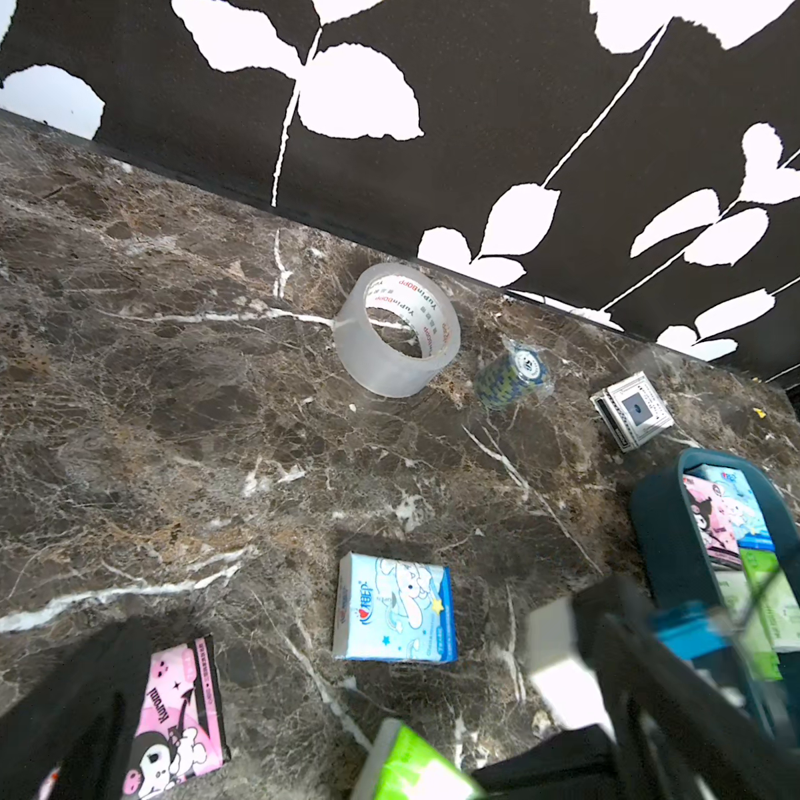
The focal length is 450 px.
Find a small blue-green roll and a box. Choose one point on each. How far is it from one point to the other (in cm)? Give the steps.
Small blue-green roll: at (513, 376), depth ≈ 38.5 cm
Box: at (393, 615), depth ≈ 26.9 cm
Difference in the image plane ≈ 17.3 cm
Depth difference = 38.5 - 26.9 = 11.6 cm
Total distance = sqrt(difference in the image plane^2 + depth difference^2) = sqrt(17.3^2 + 11.6^2) = 20.8 cm
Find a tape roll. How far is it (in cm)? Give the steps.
Pixel: (393, 287)
Edge pixels: (358, 381), (433, 283)
Apparent span = sqrt((433 - 358)^2 + (381 - 283)^2) = 123 px
Physical span ≈ 10.7 cm
Distance = focal length * physical span / apparent span = 450 * 10.7 / 123 = 39.1 cm
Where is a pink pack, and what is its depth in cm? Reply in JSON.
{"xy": [180, 740], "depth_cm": 20.1}
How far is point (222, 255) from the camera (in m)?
0.366
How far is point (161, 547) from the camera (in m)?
0.257
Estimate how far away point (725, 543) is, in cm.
38.5
